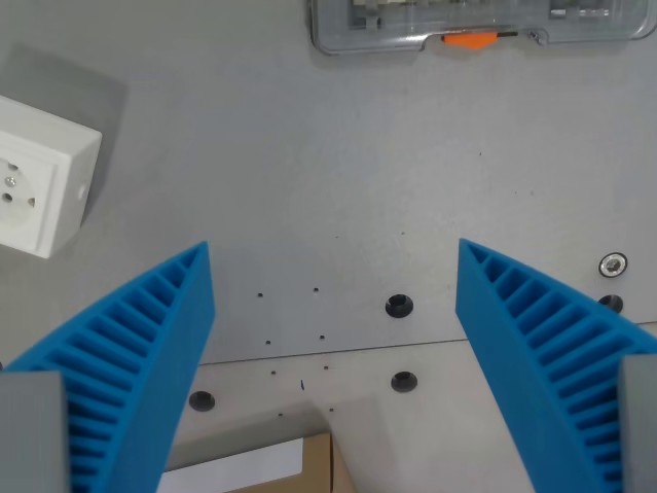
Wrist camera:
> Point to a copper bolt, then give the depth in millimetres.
not in this picture
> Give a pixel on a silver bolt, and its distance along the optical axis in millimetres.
(613,265), 390 mm
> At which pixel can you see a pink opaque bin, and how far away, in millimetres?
no pink opaque bin in this image
